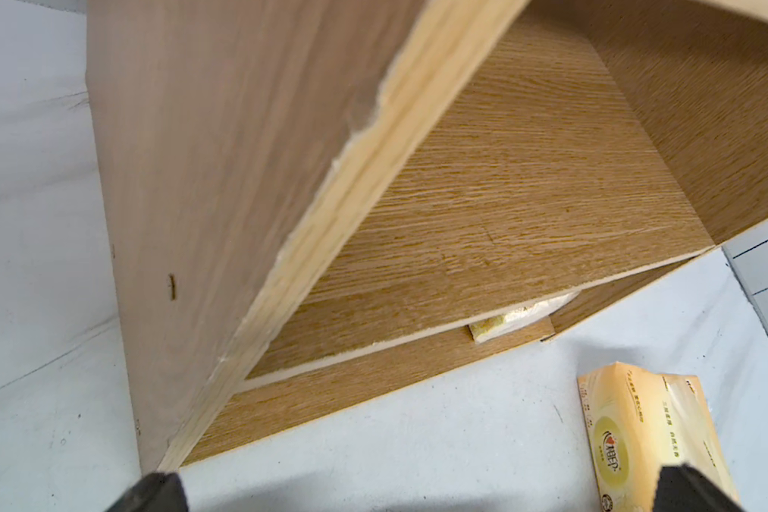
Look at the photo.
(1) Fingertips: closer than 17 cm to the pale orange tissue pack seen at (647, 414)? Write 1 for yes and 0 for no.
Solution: 0
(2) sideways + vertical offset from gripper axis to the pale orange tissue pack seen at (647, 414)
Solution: right 18.7 cm, then down 22.3 cm
